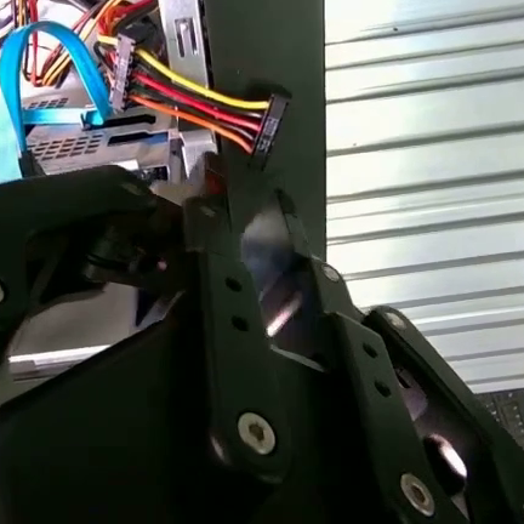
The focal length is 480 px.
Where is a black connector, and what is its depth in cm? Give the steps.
Pixel: (279, 102)
Edge pixels: (255, 166), (281, 95)
Apparent span = sqrt((281 - 255)^2 + (166 - 95)^2) = 76 px
Physical span ≈ 2.2 cm
Distance from the camera = focal length * physical span / apparent span = 480 * 2.2 / 76 = 13.9 cm
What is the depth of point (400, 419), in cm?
8.0
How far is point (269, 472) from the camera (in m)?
0.06
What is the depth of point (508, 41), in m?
0.32
